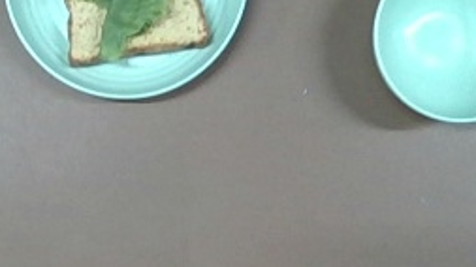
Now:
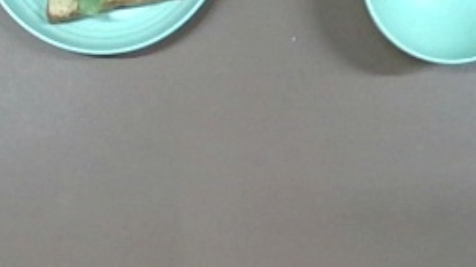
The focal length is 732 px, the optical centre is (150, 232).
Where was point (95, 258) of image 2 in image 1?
out of view
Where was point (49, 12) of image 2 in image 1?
[71, 56]
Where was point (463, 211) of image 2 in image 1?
[464, 263]
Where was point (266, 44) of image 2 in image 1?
[278, 95]
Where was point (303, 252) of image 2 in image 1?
out of view
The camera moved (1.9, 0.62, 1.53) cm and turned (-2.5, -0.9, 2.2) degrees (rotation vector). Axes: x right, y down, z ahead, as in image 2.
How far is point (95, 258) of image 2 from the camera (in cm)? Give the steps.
Match in image 1: out of view, so can't triangulate
Depth ≈ 62.0 cm
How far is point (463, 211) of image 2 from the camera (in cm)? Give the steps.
Match in image 1: (464, 263)
Lens distortion: small
Without the rotation = (464, 263) rotated by (2.5, 0.9, -2.2) degrees = (478, 219)
Disparity in x = 478 - 463 = 15 px
Pixels from centre = 478 - 150 = 328 px
Depth = (focal length * move right - pixels from centre * move ahead) / disparity = (732 * 1.9 - 328 * 1.53) / 15 = (1390.8 - 501.84) / 15 = 888.96 / 15 = 59.3 cm
